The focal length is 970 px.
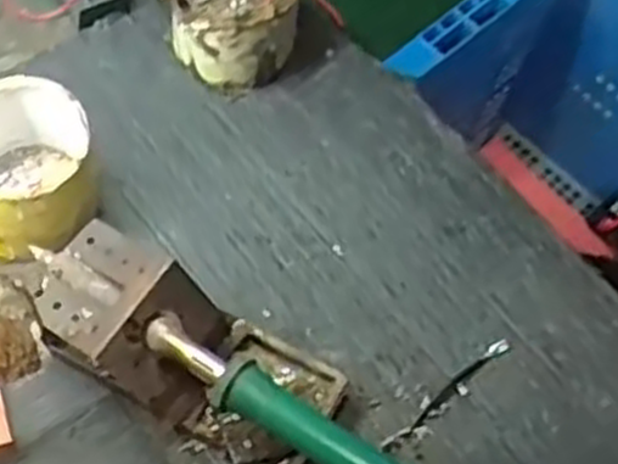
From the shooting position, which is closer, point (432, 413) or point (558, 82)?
point (432, 413)

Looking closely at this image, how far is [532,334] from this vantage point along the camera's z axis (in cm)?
58.9

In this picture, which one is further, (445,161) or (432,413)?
(445,161)

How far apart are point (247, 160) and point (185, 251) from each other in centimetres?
7.6

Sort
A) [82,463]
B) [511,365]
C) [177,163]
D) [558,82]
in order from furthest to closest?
[558,82]
[177,163]
[511,365]
[82,463]

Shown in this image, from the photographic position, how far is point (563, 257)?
1.979ft

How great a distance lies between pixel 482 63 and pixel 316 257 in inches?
20.89

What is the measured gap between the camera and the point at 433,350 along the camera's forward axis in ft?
1.914

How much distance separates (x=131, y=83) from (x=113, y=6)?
0.211 feet

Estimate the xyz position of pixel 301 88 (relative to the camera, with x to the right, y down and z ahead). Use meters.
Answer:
(-0.006, -0.097, 0.680)

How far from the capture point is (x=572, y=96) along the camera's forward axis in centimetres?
118.0

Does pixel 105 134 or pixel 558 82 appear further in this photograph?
pixel 558 82

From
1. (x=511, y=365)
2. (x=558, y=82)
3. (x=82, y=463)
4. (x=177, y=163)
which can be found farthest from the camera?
(x=558, y=82)

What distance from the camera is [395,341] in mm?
588

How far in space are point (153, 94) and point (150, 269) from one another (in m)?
0.188

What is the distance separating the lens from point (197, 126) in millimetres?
657

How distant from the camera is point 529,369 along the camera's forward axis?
1.898 feet

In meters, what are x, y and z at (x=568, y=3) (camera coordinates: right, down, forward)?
(0.279, -0.245, 1.128)

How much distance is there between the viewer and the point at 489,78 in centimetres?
109.3

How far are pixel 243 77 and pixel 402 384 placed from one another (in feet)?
0.762

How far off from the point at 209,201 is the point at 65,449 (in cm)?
18.6

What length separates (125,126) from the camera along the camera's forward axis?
0.641 m

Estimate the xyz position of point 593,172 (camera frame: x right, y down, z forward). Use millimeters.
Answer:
(330, -67, 1195)
